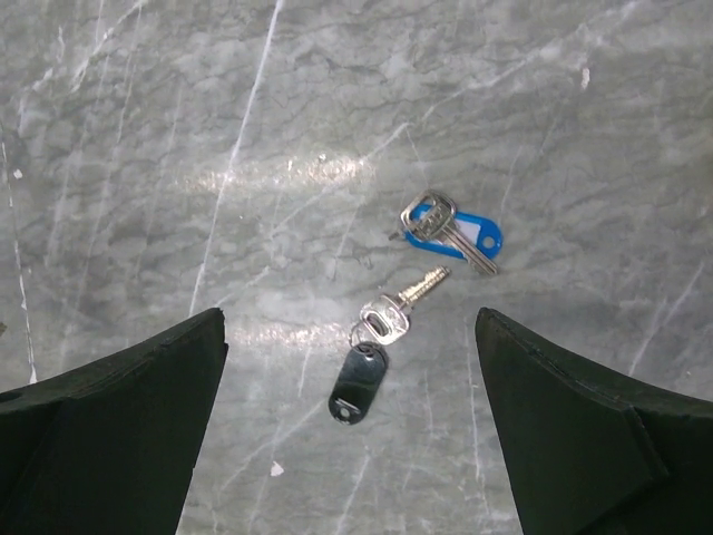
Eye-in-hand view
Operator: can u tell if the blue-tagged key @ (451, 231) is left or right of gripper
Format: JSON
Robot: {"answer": "right"}
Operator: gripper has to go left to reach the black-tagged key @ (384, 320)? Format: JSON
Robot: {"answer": false}
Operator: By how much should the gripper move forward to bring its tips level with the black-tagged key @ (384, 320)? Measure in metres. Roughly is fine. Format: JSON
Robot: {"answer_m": 0.04}
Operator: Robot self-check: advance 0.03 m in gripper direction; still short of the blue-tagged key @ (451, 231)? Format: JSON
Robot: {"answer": true}
